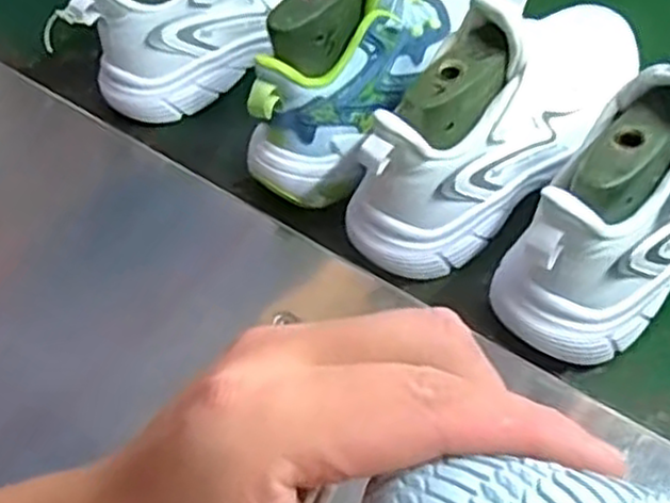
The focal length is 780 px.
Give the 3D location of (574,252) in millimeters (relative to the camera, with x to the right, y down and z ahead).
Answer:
(125, 0, 406)

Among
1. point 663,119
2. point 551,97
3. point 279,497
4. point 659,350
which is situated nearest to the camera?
point 279,497

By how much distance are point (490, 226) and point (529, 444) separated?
1.195 ft

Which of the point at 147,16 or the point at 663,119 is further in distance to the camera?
the point at 147,16

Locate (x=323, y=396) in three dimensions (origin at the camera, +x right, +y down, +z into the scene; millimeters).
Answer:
(-2, 30, 161)

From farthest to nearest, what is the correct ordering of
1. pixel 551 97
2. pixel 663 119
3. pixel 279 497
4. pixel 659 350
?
pixel 551 97, pixel 659 350, pixel 663 119, pixel 279 497

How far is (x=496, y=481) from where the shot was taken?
5.88 inches

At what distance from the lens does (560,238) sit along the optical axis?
1.297ft

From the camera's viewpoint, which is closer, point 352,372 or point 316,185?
point 352,372

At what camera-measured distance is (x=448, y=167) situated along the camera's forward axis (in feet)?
1.513

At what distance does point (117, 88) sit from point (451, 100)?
0.284 meters

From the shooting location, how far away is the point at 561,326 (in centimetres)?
44.1

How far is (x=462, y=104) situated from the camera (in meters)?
0.454

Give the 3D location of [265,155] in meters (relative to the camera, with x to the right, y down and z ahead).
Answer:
(-0.047, -0.066, 0.531)

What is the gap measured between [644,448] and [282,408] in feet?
0.987

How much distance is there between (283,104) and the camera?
1.613 feet

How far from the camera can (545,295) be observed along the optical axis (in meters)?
0.438

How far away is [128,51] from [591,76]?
13.22 inches

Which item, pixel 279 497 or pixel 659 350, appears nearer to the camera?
pixel 279 497

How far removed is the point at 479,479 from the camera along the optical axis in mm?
151

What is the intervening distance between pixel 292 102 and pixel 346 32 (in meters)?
0.058

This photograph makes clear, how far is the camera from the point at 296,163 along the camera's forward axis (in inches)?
20.73

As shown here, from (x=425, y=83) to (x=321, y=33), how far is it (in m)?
0.082
